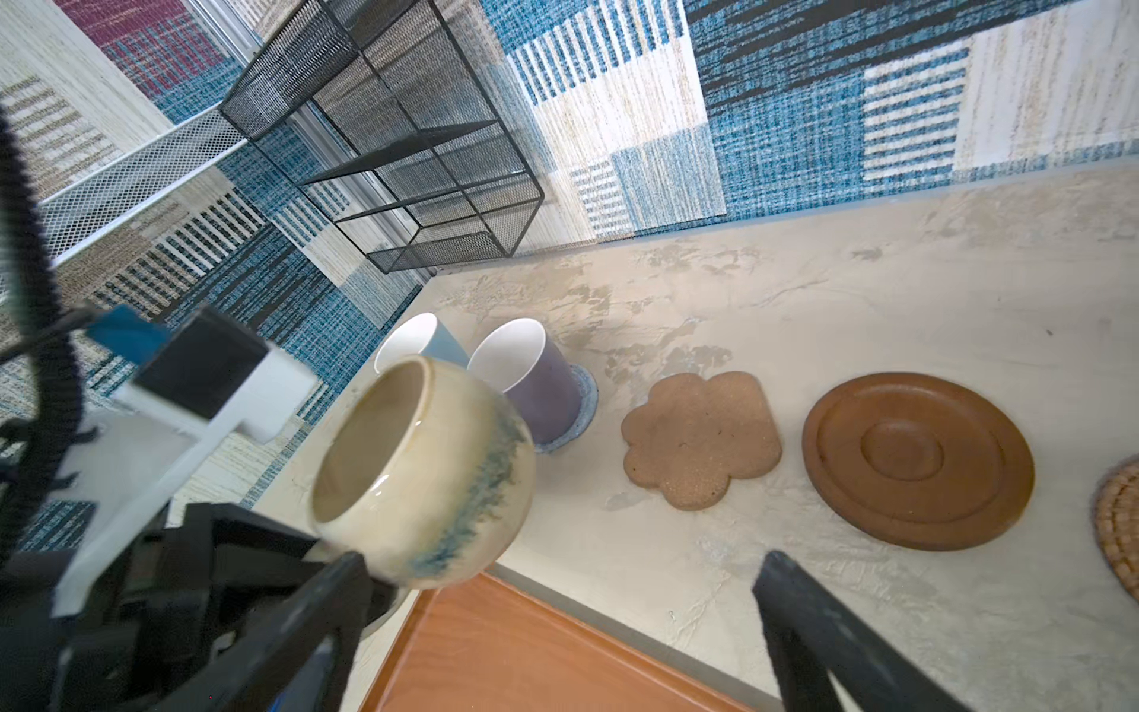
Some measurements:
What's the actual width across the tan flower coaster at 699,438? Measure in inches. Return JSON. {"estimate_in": 4.8}
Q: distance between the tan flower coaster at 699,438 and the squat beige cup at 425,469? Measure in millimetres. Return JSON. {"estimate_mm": 232}
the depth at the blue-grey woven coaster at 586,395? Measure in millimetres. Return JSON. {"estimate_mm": 416}
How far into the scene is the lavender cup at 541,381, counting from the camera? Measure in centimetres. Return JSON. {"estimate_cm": 34.8}
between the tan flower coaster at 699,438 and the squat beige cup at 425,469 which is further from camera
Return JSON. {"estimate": "tan flower coaster"}
